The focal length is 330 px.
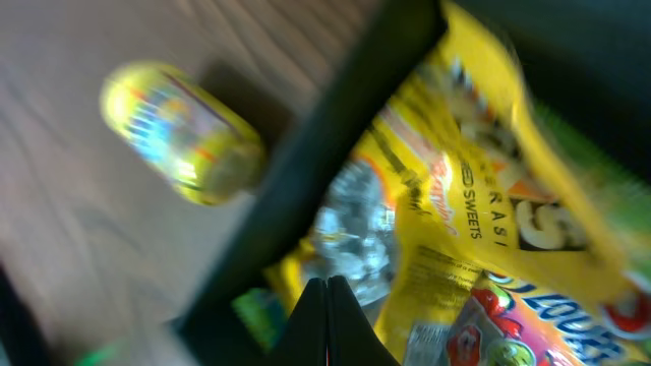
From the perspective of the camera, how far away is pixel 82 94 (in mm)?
313

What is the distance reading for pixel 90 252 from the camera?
0.31 meters

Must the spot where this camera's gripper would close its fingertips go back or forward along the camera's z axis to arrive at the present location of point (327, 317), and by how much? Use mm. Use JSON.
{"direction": "back", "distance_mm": 24}

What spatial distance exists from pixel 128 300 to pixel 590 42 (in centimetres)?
36.0

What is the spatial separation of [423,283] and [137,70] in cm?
20.0

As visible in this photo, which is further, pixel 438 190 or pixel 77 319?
pixel 77 319

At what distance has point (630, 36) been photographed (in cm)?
13.3

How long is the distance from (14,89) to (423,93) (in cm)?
46.8

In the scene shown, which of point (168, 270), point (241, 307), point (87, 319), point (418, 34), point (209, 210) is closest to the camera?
point (418, 34)

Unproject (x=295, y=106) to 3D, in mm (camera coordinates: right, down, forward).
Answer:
(-17, -47, 206)

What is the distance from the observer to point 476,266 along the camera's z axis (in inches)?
5.18

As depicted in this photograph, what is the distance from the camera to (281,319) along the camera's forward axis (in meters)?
0.17

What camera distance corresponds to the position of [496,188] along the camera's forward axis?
12.5 centimetres

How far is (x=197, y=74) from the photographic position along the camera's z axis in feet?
0.80

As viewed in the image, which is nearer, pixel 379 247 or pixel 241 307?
pixel 379 247

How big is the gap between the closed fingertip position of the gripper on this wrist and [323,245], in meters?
0.06

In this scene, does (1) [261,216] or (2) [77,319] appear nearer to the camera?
(1) [261,216]

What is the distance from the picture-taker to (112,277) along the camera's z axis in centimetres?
29.7

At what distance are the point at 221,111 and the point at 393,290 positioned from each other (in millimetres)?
134

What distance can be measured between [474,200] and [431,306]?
4.7cm

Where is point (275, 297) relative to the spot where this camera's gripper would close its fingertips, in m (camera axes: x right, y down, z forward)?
(-0.025, 0.027, 0.080)

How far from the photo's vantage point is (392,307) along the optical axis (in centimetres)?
13.7

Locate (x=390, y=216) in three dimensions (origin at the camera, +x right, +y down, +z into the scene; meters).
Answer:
(0.028, 0.014, 0.137)

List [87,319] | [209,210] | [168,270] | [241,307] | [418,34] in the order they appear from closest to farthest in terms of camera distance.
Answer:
[418,34], [241,307], [209,210], [168,270], [87,319]

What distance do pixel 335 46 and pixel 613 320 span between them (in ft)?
0.59

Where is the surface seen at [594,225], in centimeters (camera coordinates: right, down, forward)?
(10.3, 1.7, 12.4)

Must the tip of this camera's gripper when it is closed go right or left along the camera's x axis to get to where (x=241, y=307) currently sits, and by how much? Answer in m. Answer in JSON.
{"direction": "left", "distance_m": 0.042}
